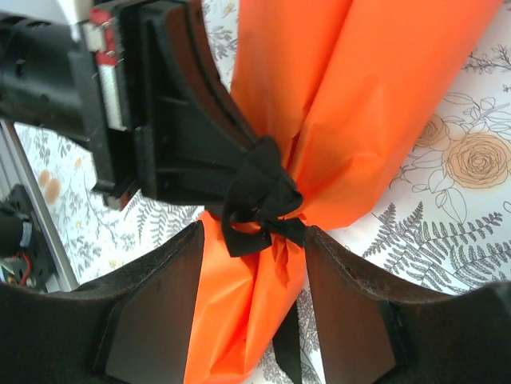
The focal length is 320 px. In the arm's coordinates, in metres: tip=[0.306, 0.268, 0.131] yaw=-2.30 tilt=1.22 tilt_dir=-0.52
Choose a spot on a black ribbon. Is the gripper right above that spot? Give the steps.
Black ribbon: pixel (259, 200)
Spot straight below the gripper: (329, 253)
Error right in the image ≈ -0.013 m
Error up in the image ≈ 0.023 m
Image right, in the arm's axes = (cos(yaw), sin(yaw)) = (cos(-2.30), sin(-2.30)) = (-0.666, -0.746)
Image up, in the arm's axes = (-sin(yaw), cos(yaw)) = (0.746, -0.666)
Move = error right · image right + error up · image up = -0.013 · (-0.666, -0.746) + 0.023 · (0.746, -0.666) = (0.026, -0.006) m
Target = tip + move = (0.306, 0.268) + (0.026, -0.006) = (0.332, 0.262) m
Distance to move = √(0.026² + (-0.006)²) = 0.027 m
Lined up (within 0.02 m)? 0.027 ≥ 0.02, so no
